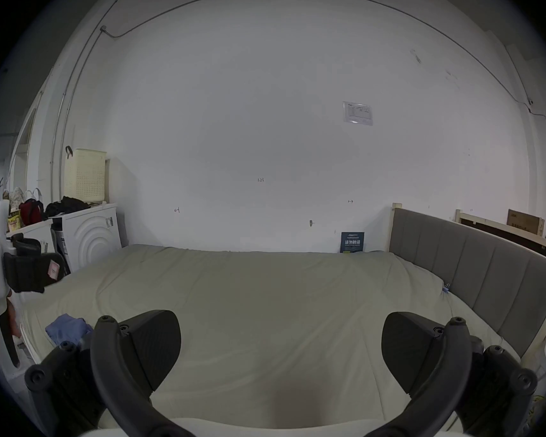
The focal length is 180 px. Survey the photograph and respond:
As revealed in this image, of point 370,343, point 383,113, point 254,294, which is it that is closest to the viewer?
point 370,343

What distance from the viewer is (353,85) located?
3.361ft

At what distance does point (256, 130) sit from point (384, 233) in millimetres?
1178

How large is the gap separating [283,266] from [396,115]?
1.376 m

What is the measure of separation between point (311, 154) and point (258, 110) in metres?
0.481

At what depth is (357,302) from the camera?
578 millimetres

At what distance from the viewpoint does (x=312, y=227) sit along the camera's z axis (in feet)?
3.978

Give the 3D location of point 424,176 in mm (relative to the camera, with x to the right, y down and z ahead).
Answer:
(1190, -352, 1075)

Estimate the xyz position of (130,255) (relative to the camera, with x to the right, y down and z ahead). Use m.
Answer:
(-0.975, 0.234, 0.967)

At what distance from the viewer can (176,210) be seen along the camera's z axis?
1.255 meters

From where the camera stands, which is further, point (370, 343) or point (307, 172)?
point (307, 172)

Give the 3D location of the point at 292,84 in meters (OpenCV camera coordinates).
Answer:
(0.130, -0.959, 1.061)

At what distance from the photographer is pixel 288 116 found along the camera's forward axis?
3.625 ft

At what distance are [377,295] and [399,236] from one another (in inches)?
22.55

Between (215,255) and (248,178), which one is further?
(248,178)

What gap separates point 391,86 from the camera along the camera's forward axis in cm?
97.9

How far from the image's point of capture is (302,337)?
1.442 feet

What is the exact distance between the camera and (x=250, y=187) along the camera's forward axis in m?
1.196

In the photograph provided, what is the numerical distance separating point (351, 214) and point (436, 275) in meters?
0.702

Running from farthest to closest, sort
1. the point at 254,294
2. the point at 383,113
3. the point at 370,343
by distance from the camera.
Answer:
1. the point at 383,113
2. the point at 254,294
3. the point at 370,343

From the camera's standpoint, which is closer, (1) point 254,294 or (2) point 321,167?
(1) point 254,294

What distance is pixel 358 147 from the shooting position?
110.4 cm

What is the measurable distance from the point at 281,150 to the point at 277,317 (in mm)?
989
